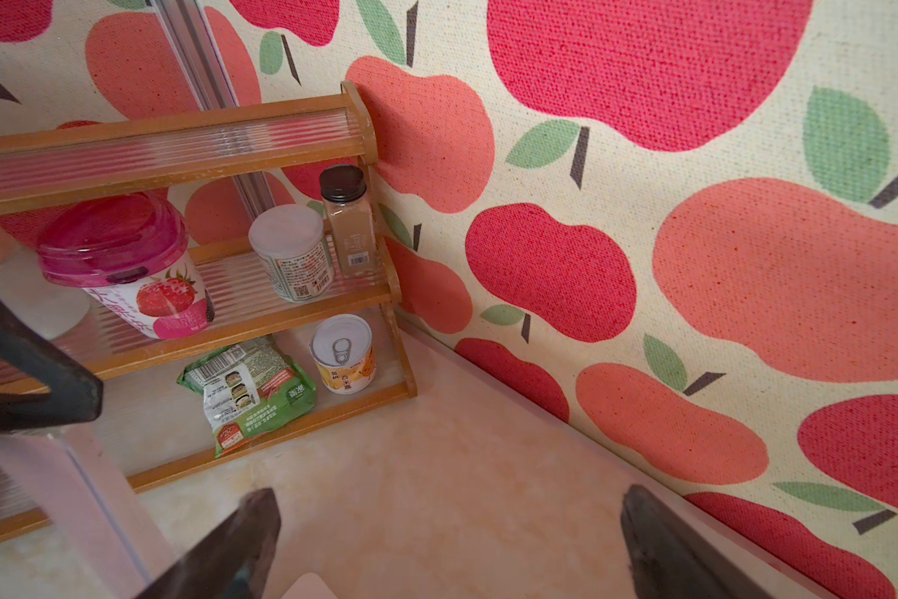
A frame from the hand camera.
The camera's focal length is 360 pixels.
Suppose the photo fades out column by column, beginning on the left. Is the white-lidded jar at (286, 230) gone before the middle of the picture?
A) yes B) no
A)
If you stood in front of the camera, facing it, which way, right or left, would you turn your head to look straight at the white-lidded jar?
A) right B) left
A)
